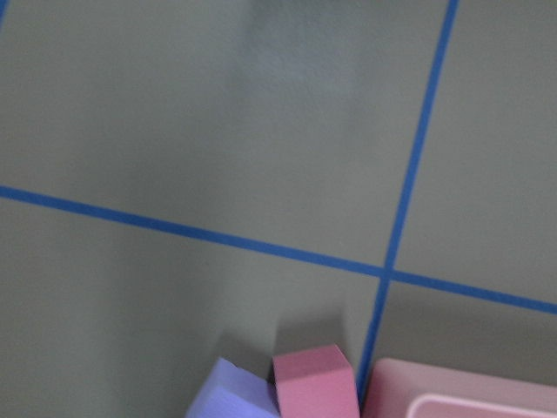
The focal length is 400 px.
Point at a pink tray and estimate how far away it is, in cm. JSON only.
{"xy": [406, 389], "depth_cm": 29.8}
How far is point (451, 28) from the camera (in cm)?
38.2
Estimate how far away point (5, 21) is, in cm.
34.9
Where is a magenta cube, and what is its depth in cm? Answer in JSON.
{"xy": [316, 387], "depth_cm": 31.1}
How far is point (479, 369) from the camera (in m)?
0.381
